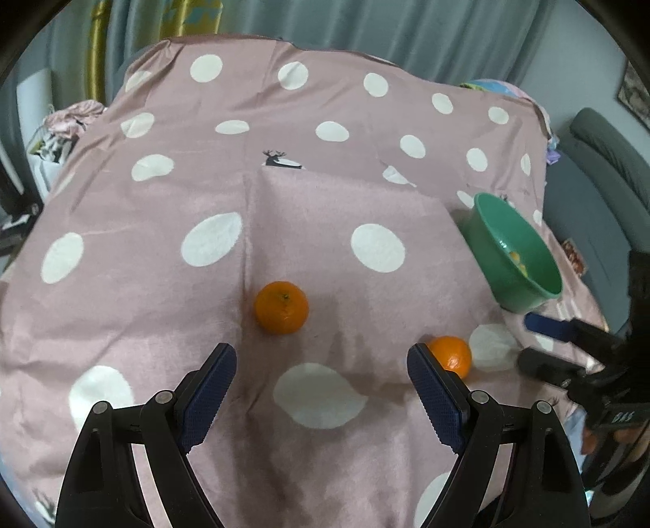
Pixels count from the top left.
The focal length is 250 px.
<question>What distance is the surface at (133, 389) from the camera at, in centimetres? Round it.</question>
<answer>I'd estimate 14cm.</answer>
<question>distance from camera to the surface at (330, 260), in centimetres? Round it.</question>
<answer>It's 27cm away.</answer>
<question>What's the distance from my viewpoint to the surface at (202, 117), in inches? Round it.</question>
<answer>That's 15in.</answer>
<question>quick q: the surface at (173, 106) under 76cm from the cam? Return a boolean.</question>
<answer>True</answer>
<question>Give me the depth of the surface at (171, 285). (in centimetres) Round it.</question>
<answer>Maybe 20cm.</answer>
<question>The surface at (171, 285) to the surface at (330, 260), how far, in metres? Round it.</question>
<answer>About 0.16m.</answer>
